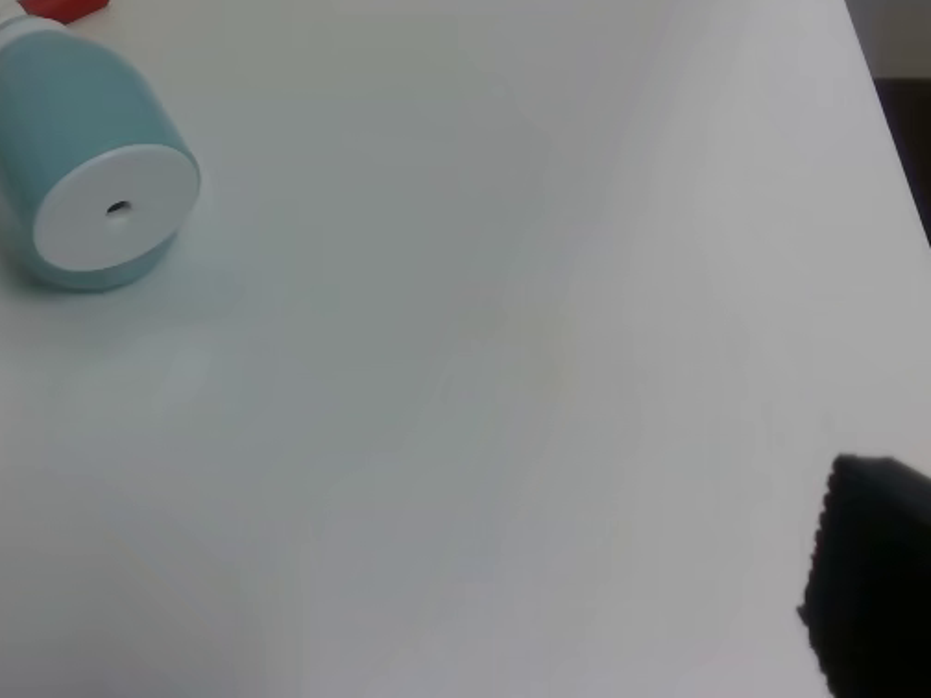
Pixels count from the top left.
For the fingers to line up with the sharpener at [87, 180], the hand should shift 0.078 m to the left.
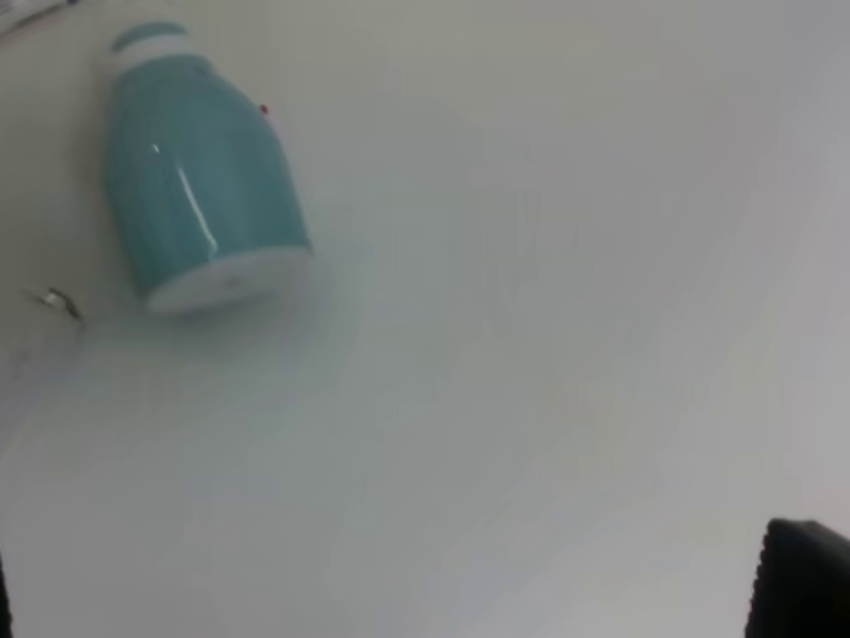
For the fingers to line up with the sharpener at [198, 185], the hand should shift 0.053 m to the left.
